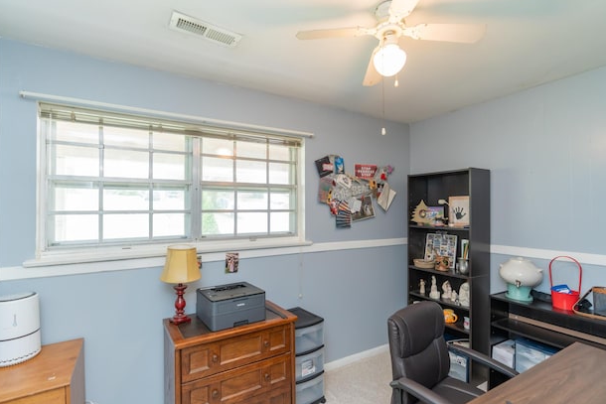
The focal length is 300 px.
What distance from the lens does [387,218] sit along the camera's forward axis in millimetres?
3261

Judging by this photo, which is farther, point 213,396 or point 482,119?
point 482,119

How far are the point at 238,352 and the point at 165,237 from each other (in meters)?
0.99

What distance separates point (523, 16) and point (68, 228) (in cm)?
292

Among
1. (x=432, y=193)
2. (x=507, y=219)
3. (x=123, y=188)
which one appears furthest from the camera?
(x=432, y=193)

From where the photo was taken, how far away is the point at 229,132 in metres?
2.39

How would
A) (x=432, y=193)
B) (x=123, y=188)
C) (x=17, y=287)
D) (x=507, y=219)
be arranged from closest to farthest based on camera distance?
1. (x=17, y=287)
2. (x=123, y=188)
3. (x=507, y=219)
4. (x=432, y=193)

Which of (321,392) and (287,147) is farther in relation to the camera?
(287,147)

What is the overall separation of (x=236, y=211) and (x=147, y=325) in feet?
3.39

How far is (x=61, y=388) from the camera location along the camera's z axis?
1.37 metres

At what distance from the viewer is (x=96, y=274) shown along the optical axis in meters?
1.88

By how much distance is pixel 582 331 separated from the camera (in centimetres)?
200

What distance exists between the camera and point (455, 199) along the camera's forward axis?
9.52ft

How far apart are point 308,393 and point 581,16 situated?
2886 millimetres

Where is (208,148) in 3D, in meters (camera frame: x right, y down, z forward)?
(-0.76, -0.43, 2.35)

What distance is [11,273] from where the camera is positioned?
1.66 m

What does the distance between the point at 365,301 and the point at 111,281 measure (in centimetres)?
228

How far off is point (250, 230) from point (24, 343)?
1.53m

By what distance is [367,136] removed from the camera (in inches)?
123

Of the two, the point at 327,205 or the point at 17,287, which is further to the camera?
the point at 327,205

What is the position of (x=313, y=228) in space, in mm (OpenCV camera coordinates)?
(95, 248, 2755)

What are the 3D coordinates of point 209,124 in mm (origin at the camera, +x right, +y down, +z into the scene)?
(-724, -597, 2279)

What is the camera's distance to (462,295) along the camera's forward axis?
109 inches
